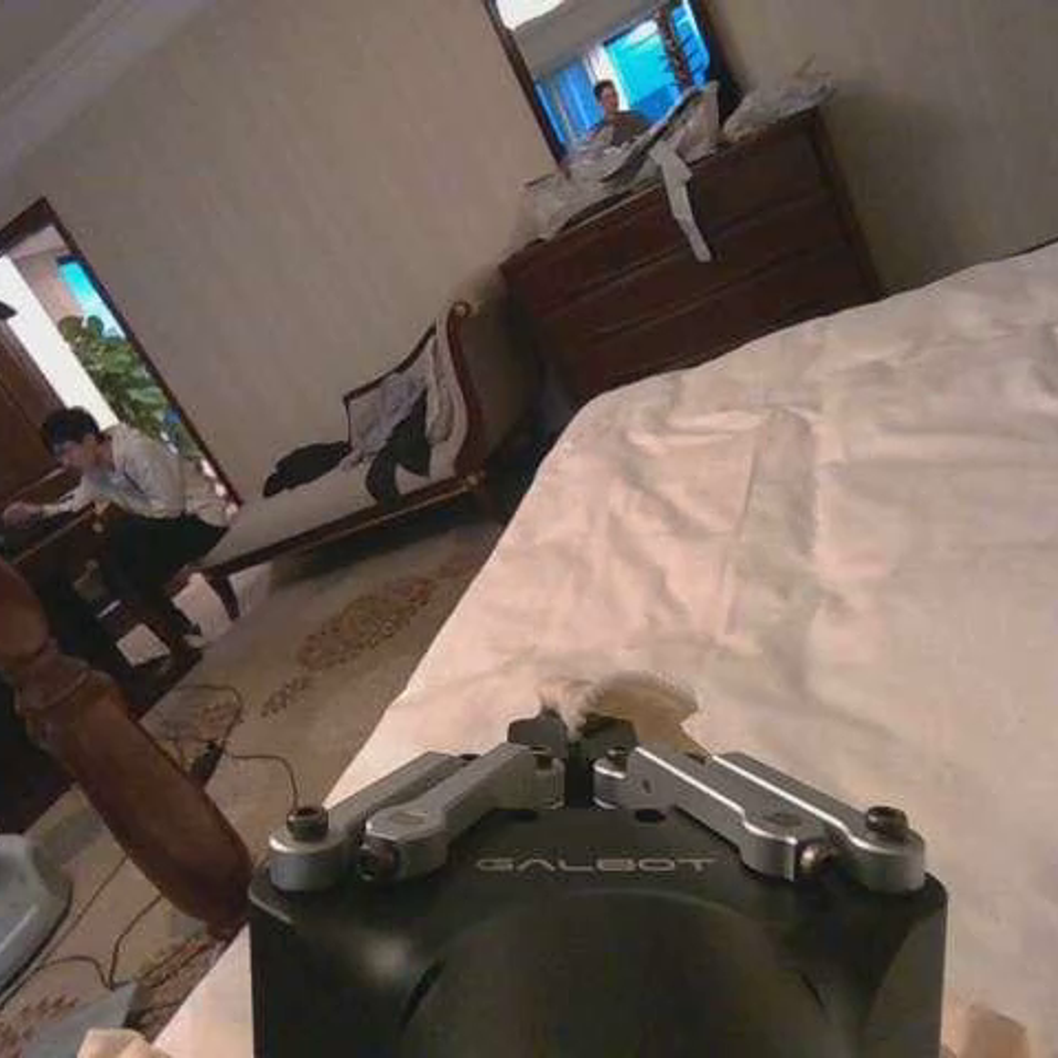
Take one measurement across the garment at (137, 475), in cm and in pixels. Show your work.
Real size ≈ 33.4 cm
Opposite edges: (135, 511), (141, 434)
Apparent size = √((141 − 135)² + (511 − 434)²) = 77 px
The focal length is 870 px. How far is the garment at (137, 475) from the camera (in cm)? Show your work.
Distance = focal length × real size ÷ apparent size = 870 × 33.4 ÷ 77 = 377.4 cm
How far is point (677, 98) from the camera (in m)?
3.15
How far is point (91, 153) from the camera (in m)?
4.01
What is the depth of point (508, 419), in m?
3.42
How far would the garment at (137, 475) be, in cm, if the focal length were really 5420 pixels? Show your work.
Distance = focal length × real size ÷ apparent size = 5420 × 33.4 ÷ 77 = 2351.0 cm
